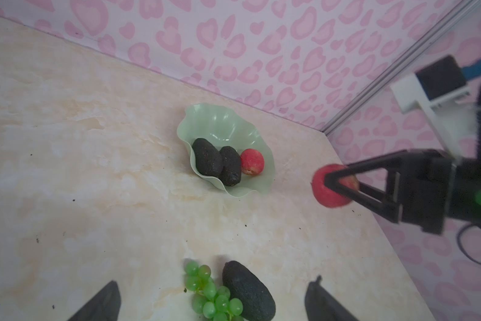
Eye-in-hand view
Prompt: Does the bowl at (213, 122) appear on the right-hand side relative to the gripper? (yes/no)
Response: yes

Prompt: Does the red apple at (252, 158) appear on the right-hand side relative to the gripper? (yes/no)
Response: yes

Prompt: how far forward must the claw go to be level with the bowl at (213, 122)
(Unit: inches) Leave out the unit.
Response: 16.5

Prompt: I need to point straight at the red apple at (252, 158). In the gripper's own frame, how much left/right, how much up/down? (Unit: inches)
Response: 3.6 right and 2.9 down

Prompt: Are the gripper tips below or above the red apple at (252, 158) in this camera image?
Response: below

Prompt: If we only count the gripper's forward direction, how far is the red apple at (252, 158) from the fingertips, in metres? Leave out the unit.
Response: 0.339

